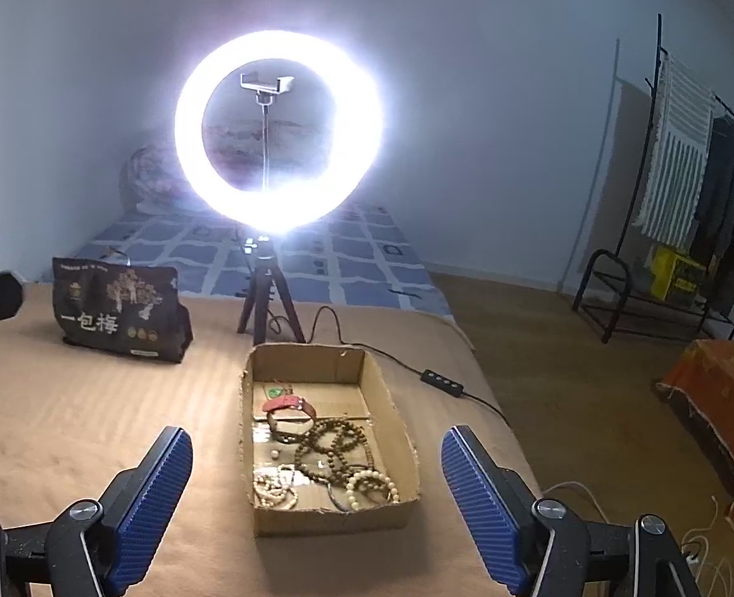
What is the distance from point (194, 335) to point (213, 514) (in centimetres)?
34.5

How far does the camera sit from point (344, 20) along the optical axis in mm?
1370

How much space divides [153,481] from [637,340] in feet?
7.412

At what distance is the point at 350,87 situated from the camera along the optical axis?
41.1 centimetres

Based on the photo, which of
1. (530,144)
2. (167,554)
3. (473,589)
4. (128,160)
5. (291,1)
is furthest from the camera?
(530,144)

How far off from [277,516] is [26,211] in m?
0.866

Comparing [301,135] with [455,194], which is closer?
[301,135]

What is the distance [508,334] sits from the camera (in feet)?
5.029

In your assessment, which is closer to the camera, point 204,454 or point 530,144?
point 204,454

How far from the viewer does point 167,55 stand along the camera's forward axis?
1209 millimetres

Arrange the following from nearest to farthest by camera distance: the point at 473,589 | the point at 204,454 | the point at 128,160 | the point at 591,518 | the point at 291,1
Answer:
the point at 473,589, the point at 204,454, the point at 591,518, the point at 128,160, the point at 291,1

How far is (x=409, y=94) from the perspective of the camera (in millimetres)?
1568

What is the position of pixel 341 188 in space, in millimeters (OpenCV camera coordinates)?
(-30, -136, 470)

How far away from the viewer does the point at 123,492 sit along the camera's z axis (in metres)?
0.073

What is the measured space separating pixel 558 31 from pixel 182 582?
231.3 centimetres

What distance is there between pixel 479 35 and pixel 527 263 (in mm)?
1206

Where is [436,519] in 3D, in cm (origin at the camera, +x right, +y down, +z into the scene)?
(8.4, 24.0, 37.5)

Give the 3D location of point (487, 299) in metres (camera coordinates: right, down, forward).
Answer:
(0.583, -0.001, 1.816)

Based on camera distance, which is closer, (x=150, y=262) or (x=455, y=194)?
(x=150, y=262)

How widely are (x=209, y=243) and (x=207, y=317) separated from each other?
16.17 inches

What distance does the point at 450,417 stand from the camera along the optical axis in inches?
21.08

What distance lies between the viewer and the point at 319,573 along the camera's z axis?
297mm

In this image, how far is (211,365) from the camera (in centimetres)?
54.3
